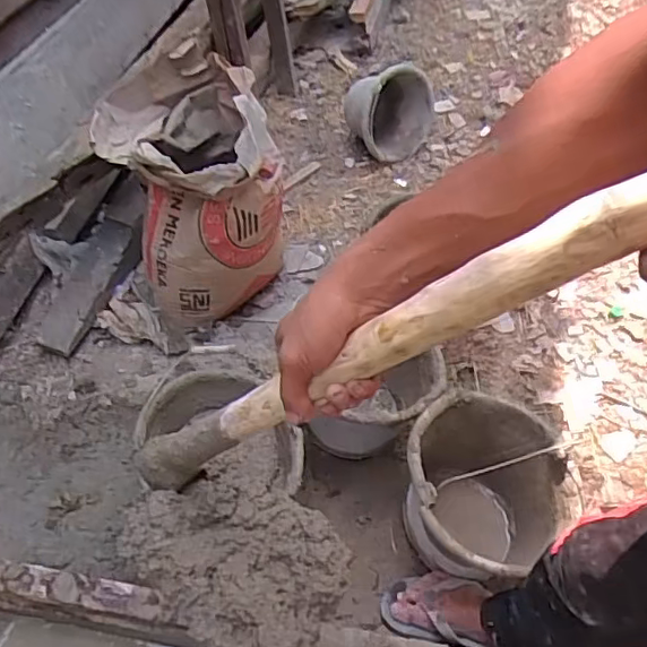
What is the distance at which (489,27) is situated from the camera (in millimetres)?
2498

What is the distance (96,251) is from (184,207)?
0.353 meters

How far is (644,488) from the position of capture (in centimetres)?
123.9

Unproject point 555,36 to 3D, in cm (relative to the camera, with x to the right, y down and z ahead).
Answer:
(86.2, -106.3, 240.3)

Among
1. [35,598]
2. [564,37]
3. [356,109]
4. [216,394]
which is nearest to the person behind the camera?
[35,598]

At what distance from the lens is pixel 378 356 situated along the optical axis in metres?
0.430

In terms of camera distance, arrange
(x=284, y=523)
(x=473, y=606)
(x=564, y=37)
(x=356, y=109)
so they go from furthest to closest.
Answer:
(x=564, y=37) → (x=356, y=109) → (x=473, y=606) → (x=284, y=523)

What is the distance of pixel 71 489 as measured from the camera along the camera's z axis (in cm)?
115.4

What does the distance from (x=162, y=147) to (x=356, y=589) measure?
89.0 cm

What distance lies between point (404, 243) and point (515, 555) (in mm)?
917

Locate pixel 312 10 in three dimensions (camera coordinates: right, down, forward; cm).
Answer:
(-4.0, -116.5, 241.2)

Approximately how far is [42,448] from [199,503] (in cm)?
65.9

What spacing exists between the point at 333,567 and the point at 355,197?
1.217m

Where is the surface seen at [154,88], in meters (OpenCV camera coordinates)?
(-0.348, -0.483, 1.330)

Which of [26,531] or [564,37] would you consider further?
[564,37]

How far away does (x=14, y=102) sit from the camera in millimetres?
1369

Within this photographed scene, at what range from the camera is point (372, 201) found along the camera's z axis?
5.784 feet

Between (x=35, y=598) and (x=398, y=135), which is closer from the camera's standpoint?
(x=35, y=598)

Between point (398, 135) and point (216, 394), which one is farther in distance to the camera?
point (398, 135)

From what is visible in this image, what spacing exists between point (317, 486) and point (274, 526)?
1.530 ft

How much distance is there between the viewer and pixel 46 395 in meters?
1.299

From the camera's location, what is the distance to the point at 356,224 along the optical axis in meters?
1.688

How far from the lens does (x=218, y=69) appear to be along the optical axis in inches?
51.03
